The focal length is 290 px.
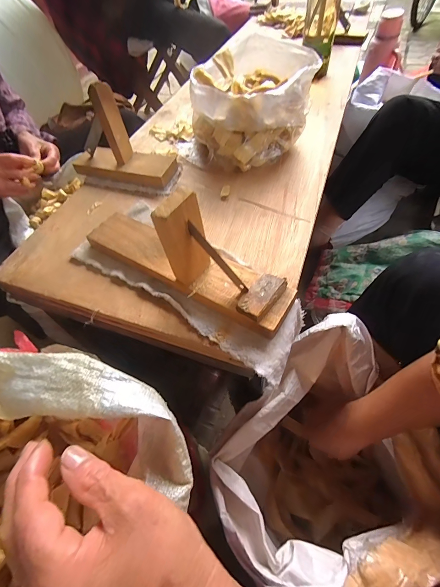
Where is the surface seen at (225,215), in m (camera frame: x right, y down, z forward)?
(0.009, -0.115, 0.427)

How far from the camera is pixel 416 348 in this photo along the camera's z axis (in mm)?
350

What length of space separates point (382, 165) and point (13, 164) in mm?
887

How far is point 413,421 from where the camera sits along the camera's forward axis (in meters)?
0.343

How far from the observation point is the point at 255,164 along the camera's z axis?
483mm

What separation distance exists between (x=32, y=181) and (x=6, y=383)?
51.1cm

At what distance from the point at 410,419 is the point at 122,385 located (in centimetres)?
33.5

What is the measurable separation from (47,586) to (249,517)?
0.307 metres

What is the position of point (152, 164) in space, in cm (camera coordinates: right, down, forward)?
(-10.9, -21.0, 46.9)

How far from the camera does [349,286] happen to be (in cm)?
72.2

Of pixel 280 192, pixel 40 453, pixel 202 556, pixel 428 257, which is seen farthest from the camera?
pixel 280 192

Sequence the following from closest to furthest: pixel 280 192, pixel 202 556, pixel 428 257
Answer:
pixel 202 556, pixel 428 257, pixel 280 192

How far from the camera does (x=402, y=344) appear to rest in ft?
1.187

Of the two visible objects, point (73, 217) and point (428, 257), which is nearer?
point (428, 257)

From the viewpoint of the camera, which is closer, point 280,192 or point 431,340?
point 431,340

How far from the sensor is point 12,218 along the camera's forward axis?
0.593m

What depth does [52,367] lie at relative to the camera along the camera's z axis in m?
0.233

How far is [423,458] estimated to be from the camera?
1.282 ft

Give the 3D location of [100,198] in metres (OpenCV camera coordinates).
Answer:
(-0.196, -0.155, 0.472)

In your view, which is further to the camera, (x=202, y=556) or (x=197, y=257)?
(x=197, y=257)

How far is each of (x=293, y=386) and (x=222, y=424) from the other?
35.0 centimetres

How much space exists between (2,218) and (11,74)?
0.969 metres

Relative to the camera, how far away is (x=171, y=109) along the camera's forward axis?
646mm
